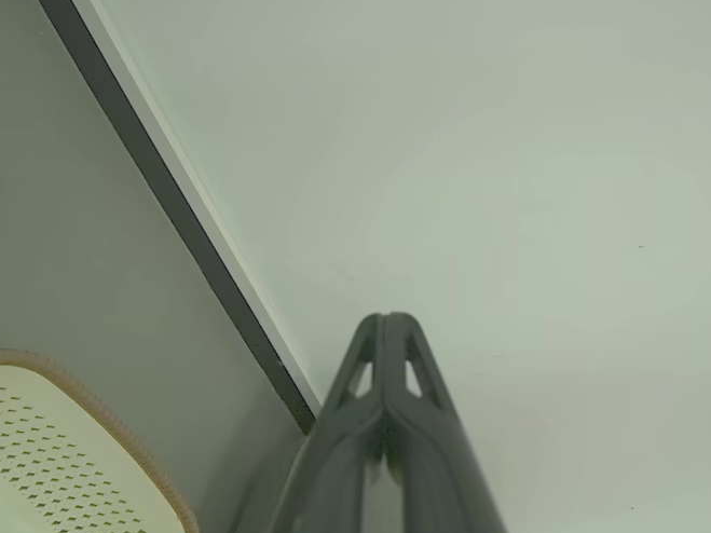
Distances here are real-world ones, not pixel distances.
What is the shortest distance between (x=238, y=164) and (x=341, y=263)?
0.14m

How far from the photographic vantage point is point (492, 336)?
571 mm

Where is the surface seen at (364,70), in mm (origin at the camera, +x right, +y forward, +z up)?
(9, 484, 176)

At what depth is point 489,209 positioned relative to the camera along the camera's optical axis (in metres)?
0.50

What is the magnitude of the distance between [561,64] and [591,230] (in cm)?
15.2

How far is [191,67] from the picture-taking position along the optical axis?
51.1cm

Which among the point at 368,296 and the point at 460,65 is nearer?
the point at 460,65

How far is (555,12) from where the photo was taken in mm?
422

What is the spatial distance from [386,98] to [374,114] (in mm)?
18

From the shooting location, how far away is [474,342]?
0.58 m

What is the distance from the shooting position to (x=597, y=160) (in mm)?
458

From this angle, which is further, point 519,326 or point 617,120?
point 519,326

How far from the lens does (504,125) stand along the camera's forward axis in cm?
47.0

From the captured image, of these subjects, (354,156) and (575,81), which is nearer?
(575,81)

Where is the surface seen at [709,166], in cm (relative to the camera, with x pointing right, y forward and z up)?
(30.8, 44.0, 8.8)

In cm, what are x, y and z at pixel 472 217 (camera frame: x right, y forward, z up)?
(11.6, 51.2, 4.8)

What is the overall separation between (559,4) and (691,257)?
258mm

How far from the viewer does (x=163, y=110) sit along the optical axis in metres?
0.53

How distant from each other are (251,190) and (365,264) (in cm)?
14.0

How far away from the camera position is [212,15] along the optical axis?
0.49 metres

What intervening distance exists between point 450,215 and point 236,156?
222mm
